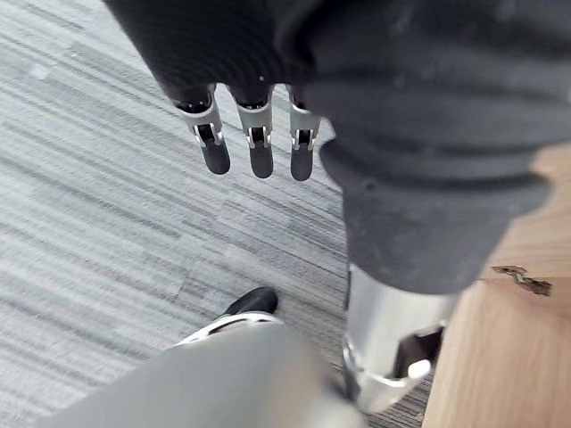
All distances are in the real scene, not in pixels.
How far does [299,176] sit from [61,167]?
0.630 m

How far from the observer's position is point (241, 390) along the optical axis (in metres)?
0.094

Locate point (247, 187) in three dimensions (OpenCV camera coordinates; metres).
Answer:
(-0.110, -0.081, 0.639)

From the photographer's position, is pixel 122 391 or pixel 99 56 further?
pixel 99 56

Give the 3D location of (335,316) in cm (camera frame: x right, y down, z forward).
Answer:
(9.2, 21.3, 61.7)

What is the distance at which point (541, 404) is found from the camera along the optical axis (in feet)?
1.967

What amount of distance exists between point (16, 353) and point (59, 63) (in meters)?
0.614

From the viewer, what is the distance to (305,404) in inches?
3.54

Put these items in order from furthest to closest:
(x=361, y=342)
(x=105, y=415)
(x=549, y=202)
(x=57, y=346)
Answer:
(x=57, y=346) > (x=549, y=202) > (x=105, y=415) > (x=361, y=342)

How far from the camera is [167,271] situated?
0.569 meters

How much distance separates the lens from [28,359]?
49.1 centimetres

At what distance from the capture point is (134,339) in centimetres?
53.3

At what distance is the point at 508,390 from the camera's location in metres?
0.593

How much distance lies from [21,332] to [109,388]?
0.601 meters

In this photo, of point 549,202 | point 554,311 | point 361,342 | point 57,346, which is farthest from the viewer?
point 554,311

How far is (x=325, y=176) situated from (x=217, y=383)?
0.621m

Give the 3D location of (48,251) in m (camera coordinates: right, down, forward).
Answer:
(-0.483, 0.059, 0.534)

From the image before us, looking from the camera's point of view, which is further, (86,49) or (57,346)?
(86,49)

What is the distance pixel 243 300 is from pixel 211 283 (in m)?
0.081

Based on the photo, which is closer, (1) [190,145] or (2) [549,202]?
(2) [549,202]

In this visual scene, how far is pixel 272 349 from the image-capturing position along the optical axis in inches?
4.61

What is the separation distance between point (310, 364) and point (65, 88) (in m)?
0.799

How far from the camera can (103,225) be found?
1.846 feet
